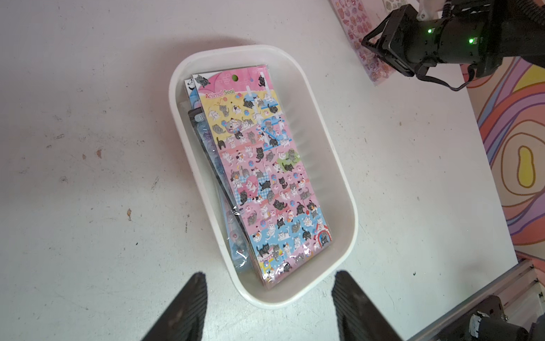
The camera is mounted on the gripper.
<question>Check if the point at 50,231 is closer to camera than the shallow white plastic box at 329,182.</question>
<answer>yes</answer>
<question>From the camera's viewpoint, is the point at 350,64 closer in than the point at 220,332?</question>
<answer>no</answer>
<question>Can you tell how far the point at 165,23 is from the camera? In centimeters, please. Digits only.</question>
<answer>27.8</answer>
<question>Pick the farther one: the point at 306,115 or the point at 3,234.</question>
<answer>point at 306,115</answer>
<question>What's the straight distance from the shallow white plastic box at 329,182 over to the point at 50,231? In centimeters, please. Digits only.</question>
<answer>28.2</answer>
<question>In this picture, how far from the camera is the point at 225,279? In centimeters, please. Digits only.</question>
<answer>26.9</answer>
